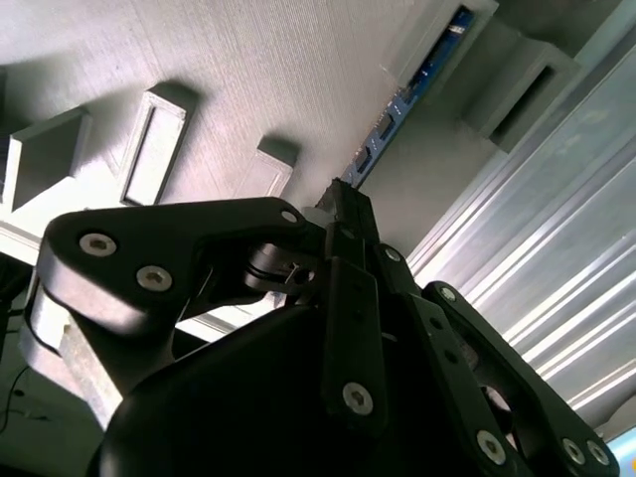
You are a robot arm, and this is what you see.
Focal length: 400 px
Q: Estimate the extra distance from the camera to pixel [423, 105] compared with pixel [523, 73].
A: about 2.8 cm
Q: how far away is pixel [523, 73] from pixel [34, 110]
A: about 19.5 cm
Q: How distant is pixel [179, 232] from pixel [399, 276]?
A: about 6.7 cm
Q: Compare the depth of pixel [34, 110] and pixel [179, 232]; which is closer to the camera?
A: pixel [179, 232]
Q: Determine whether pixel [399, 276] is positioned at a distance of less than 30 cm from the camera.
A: yes
